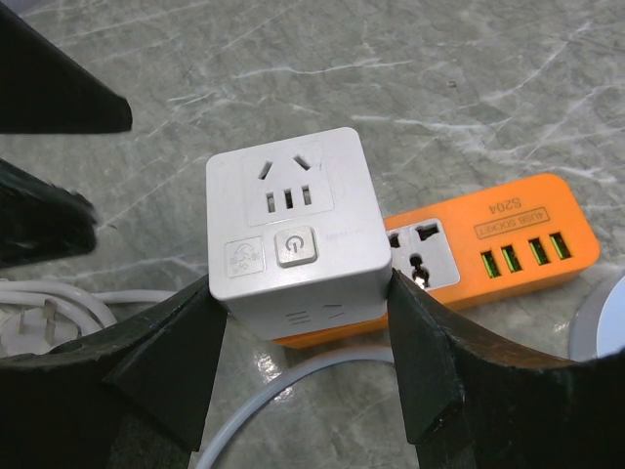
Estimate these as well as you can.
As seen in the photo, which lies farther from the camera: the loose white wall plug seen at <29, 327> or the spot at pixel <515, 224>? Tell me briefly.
The loose white wall plug seen at <29, 327>, it's more distant.
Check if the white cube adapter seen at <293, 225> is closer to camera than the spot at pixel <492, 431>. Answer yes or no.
no
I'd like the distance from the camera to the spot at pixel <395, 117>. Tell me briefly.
It's about 9.8 in away.
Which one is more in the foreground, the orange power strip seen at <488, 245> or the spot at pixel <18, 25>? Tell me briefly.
That would be the spot at pixel <18, 25>.
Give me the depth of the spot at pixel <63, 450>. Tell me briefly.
Close to 2.4 in.
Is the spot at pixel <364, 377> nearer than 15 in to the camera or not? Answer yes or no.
yes
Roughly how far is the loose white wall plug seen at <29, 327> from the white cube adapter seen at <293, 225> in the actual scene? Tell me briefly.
Approximately 7.3 in.
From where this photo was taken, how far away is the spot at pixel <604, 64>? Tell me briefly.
I'd say 9.0 in.
